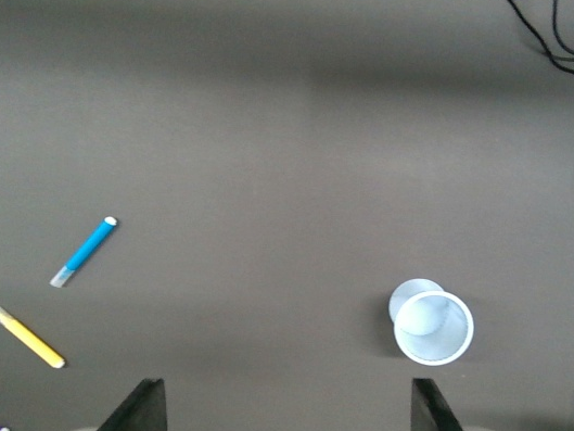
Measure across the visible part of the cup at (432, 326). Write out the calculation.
Real span ≈ 12.0 cm
Edge pixels: (396, 289), (460, 354)
Apparent span = √((460 - 396)² + (354 - 289)²) = 91 px
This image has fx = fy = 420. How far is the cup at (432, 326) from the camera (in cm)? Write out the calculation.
Distance from the camera = focal length × real span / apparent span = 420 × 12.0 / 91 = 55.4 cm
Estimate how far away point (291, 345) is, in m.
0.602
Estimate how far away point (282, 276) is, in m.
0.592
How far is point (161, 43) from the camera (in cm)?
56.6
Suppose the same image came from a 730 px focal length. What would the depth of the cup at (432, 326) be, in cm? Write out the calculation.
Distance from the camera = focal length × real span / apparent span = 730 × 12.0 / 91 = 96.3 cm
